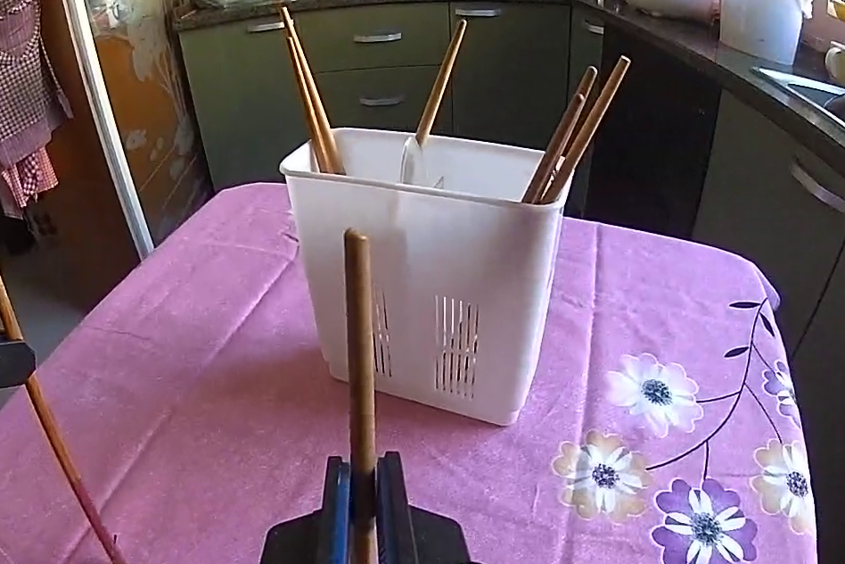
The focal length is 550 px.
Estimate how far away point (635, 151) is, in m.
1.199
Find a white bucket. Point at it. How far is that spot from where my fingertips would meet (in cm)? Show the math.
Where the fingertips would meet: at (358, 495), depth ≈ 12.9 cm
White bucket: at (464, 260), depth ≈ 25.6 cm
Ahead = object depth - fingertip depth = 25.6 - 12.9 = 12.7 cm
Right of the fingertips ≈ 5.2 cm
Down from the fingertips ≈ -7.6 cm
Distance = √(ahead² + right² + down²) = √(12.7² + 5.2² + (-7.6)²) = 15.7 cm
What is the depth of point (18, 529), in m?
0.300
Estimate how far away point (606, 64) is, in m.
1.251
